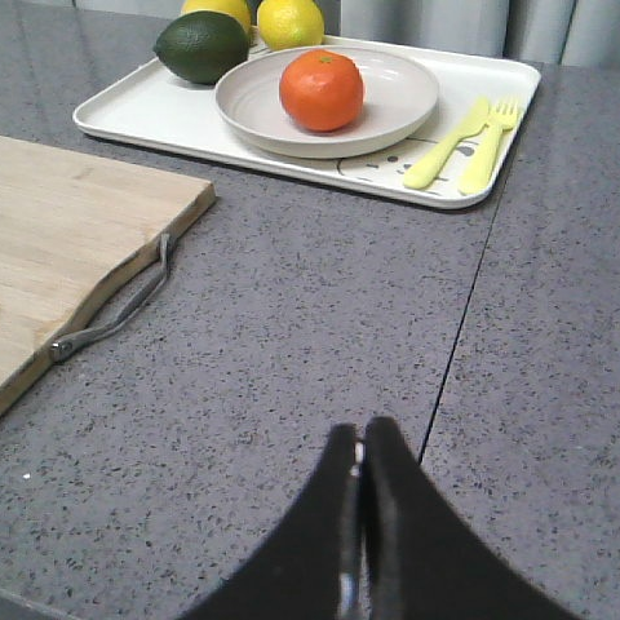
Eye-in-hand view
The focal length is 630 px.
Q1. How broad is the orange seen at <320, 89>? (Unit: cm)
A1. Around 6.9 centimeters

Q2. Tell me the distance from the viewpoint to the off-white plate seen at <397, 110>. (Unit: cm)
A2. Around 59.0 centimeters

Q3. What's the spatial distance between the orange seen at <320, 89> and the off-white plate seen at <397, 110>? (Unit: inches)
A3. Around 3.9 inches

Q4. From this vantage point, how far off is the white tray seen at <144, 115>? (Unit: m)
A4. Around 0.588 meters

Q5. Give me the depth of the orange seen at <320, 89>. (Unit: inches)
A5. Around 20.3 inches

